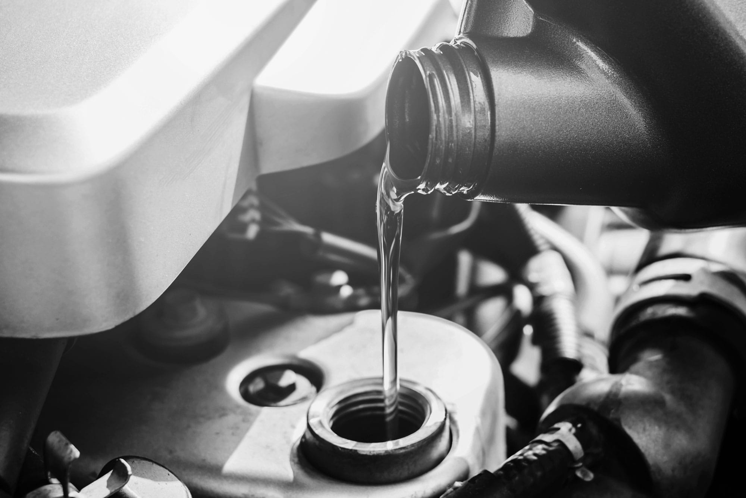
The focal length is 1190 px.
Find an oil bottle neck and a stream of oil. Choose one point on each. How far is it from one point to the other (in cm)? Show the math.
Oil bottle neck: pixel (439, 119), depth ≈ 32.4 cm
Stream of oil: pixel (389, 287), depth ≈ 39.7 cm
Offset across the image ≈ 5.0 cm
Depth offset = 39.7 − 32.4 = 7.3 cm
Total distance = √(offset across the image² + depth offset²) = √(5.0² + 7.3²) = 8.8 cm
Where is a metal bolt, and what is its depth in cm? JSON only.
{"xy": [277, 387], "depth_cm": 40.9}
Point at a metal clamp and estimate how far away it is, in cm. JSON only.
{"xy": [563, 437], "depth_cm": 38.3}
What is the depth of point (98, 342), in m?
0.435
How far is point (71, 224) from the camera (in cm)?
28.8
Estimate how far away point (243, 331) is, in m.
0.446
